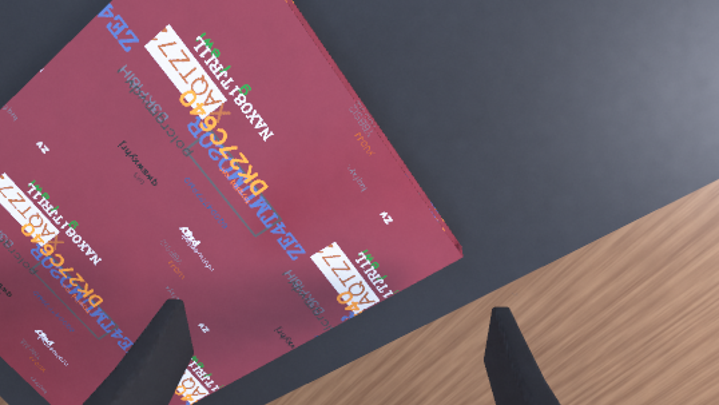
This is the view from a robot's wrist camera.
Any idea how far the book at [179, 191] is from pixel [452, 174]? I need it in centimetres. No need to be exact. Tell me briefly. Just about 10 centimeters.
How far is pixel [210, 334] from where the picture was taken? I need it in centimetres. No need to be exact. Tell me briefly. Somewhere near 19 centimeters.
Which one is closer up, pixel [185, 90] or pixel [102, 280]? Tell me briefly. I'd say pixel [185, 90].
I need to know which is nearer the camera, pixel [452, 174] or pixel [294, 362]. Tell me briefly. Going with pixel [452, 174].
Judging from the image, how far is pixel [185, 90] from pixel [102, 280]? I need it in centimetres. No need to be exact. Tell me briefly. Straight line: 9 centimeters.
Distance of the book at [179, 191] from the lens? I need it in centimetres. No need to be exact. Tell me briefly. Close to 17 centimeters.
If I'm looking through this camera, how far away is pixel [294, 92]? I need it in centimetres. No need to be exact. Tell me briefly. 15 centimeters or so.
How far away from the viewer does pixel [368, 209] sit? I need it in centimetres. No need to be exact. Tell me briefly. I'd estimate 16 centimeters.
